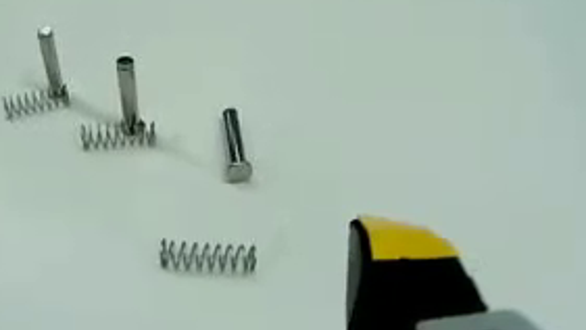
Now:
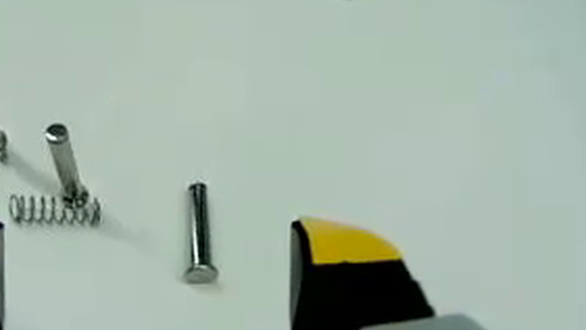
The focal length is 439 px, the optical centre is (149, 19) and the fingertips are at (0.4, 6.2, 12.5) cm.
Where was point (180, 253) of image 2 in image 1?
[221, 162]
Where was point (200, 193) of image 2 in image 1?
[232, 116]
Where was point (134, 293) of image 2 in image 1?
[189, 193]
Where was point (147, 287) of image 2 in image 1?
[196, 189]
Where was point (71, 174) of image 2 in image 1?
[133, 104]
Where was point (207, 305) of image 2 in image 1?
[248, 199]
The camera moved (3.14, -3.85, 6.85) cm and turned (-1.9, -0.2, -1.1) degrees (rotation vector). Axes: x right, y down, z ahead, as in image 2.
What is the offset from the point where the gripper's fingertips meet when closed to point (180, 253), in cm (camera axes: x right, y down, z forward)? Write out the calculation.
Same point in image 1: (221, 162)
Lens distortion: too large to triangulate
Estimated depth: about 20.8 cm
Right of the camera: about 1.6 cm
Down from the camera: about 12.4 cm
Offset = (right, down, depth) - fingertips = (1.6, 12.4, 20.8) - (0.4, 6.2, 12.5) = (1.2, 6.2, 8.3) cm
Between the fingers? no
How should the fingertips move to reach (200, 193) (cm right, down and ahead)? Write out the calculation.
Same point in image 1: (232, 116)
Lens distortion: too large to triangulate
Estimated depth: about 23.1 cm
Right of the camera: about 2.9 cm
Down from the camera: about 9.7 cm
Offset = (right, down, depth) - fingertips = (2.9, 9.7, 23.1) - (0.4, 6.2, 12.5) = (2.5, 3.5, 10.6) cm
Between the fingers? no
